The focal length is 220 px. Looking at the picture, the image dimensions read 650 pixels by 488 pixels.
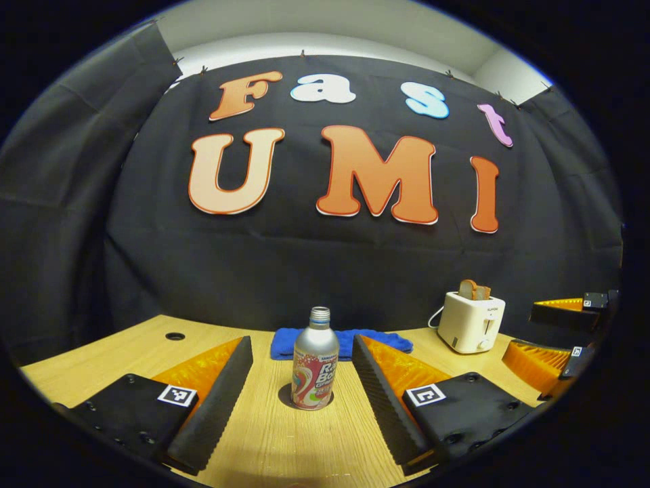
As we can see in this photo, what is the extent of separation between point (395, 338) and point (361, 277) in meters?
0.239

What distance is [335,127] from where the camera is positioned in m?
0.650

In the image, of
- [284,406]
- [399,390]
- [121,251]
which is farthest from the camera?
[121,251]

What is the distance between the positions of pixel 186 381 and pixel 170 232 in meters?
0.718

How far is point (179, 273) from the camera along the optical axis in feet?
2.013

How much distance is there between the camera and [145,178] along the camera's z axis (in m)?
0.590

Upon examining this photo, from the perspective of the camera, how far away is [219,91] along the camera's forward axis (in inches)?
25.83

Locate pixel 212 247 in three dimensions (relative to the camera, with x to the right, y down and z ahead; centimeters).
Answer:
(-35.6, 1.3, 62.4)

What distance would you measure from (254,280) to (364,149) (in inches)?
23.69

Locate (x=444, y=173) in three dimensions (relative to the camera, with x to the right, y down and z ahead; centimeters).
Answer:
(45.5, -29.3, 68.4)

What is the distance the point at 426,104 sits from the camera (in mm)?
693

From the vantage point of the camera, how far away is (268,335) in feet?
1.996

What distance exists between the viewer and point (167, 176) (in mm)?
612

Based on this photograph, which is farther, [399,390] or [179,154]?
[179,154]

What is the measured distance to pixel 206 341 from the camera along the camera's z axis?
19.41 inches

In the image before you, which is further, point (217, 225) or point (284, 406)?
point (217, 225)

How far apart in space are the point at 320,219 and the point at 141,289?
73.1 centimetres
